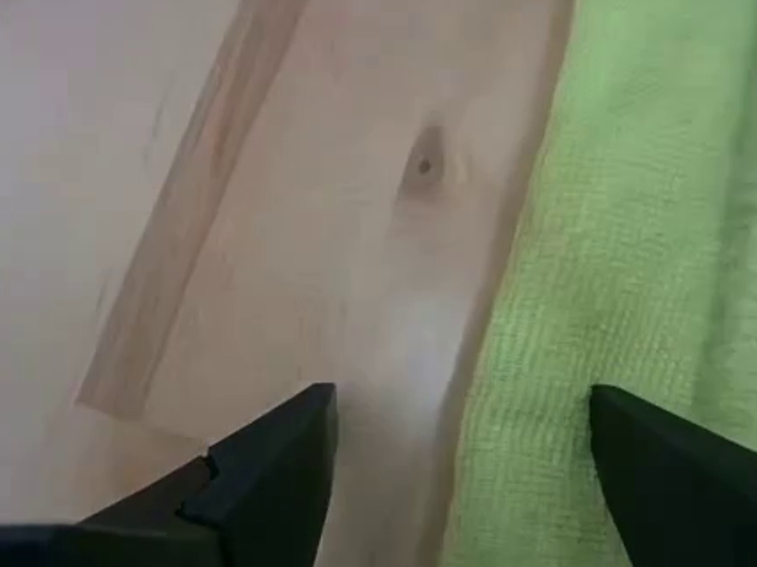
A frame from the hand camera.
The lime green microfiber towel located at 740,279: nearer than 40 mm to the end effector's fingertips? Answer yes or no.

no

